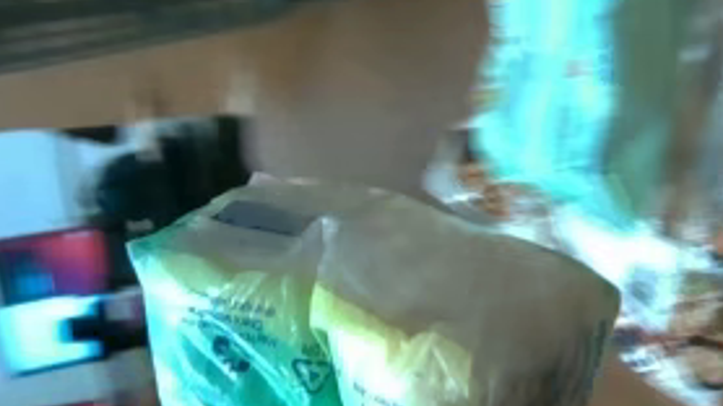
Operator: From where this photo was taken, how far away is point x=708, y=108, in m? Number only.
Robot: 0.229
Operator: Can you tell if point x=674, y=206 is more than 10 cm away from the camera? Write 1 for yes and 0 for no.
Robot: 1
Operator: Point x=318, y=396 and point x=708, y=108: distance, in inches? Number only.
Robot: 6.8
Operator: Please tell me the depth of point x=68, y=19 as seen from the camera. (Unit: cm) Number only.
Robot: 55.0
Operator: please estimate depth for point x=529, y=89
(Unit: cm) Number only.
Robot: 25.5
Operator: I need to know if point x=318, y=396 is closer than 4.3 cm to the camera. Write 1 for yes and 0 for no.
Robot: 0
